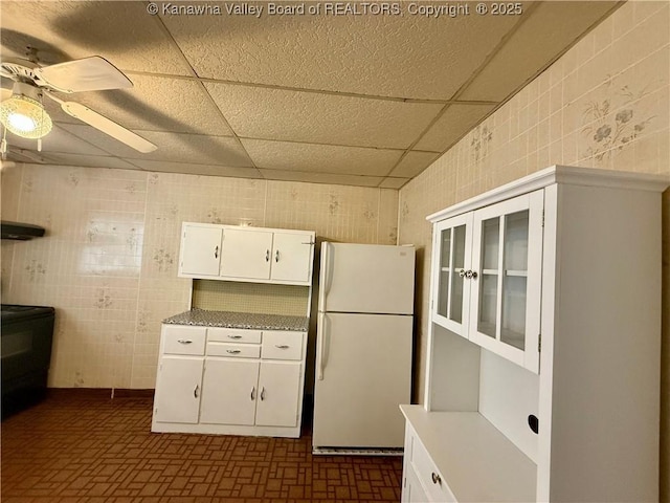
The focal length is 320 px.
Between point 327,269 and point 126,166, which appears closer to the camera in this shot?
point 327,269

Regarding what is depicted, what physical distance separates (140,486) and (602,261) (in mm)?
2678

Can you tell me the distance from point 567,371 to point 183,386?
2657 mm

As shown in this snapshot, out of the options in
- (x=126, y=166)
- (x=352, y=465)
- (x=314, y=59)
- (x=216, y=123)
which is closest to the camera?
(x=314, y=59)

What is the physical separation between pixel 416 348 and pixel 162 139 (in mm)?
2556

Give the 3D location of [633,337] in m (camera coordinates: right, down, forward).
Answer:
(0.75, 0.22, 0.79)

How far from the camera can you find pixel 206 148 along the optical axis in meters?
2.43

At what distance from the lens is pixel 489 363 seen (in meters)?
1.48

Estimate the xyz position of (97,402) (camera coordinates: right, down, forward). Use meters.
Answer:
(-2.28, 1.46, 3.04)

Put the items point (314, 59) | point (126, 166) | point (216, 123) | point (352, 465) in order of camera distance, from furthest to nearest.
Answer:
point (126, 166)
point (352, 465)
point (216, 123)
point (314, 59)

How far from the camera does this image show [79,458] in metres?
2.24

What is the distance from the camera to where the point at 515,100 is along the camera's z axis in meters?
1.43

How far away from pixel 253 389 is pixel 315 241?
1458 mm

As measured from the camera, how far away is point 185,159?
2756mm

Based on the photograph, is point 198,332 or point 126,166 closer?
point 198,332

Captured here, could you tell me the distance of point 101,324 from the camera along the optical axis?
123 inches

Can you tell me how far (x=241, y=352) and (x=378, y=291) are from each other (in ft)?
4.07

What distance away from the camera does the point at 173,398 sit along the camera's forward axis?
2562 mm

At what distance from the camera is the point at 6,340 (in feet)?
8.52

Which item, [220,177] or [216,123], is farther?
[220,177]

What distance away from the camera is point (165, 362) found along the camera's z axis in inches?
101

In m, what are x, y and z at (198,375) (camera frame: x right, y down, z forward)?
(-1.11, 1.01, 2.57)

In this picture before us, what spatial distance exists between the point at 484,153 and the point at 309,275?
5.77 feet
